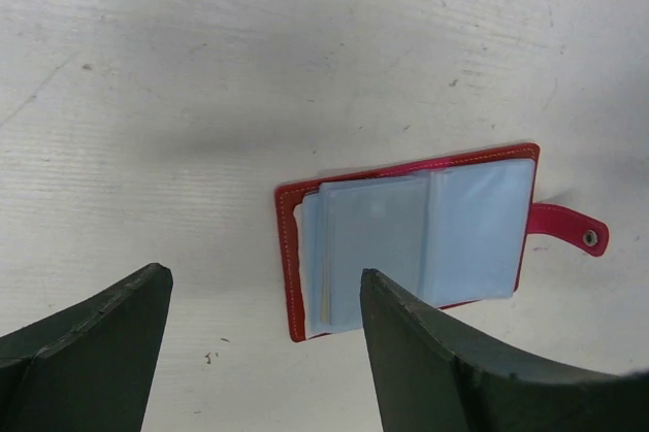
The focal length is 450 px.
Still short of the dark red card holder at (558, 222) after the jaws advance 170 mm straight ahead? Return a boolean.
false
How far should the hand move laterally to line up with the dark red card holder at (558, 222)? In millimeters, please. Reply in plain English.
The sideways correction needed to align the end effector with the dark red card holder at (558, 222) is 181 mm to the right.
